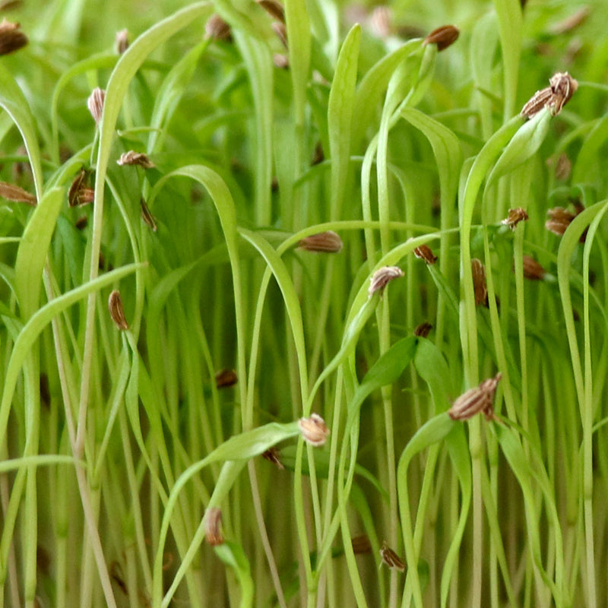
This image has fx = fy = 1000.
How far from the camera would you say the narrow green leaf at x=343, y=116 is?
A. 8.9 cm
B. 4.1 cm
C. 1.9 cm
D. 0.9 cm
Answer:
A. 8.9 cm
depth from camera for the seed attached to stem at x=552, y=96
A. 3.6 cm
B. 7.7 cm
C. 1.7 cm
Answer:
B. 7.7 cm
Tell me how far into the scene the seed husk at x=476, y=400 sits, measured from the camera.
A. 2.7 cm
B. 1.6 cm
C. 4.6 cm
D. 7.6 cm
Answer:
D. 7.6 cm
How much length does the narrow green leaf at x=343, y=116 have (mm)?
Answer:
17 mm
